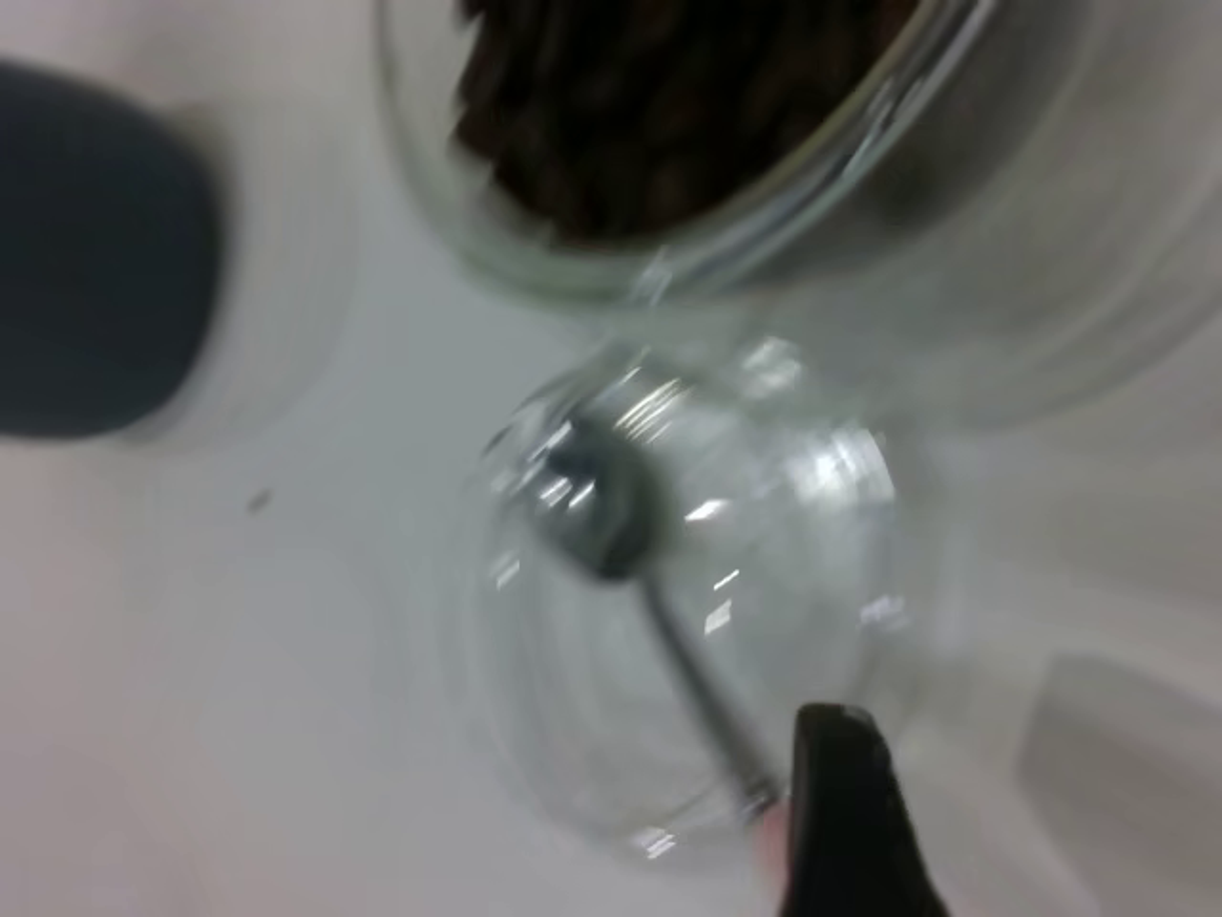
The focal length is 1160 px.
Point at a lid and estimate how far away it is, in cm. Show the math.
Location: (783, 562)
Endpoints: (614, 843), (748, 411)
Apparent size = √((748 − 614)² + (843 − 411)²) = 452 px
Physical size ≈ 8.3 cm
Depth = focal length × physical size / apparent size = 1160 × 8.3 / 452 = 21.3 cm
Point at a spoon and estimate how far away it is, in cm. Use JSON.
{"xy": [592, 497], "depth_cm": 22.2}
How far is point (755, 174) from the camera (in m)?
0.13
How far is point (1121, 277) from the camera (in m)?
0.17
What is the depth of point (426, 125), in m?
0.26
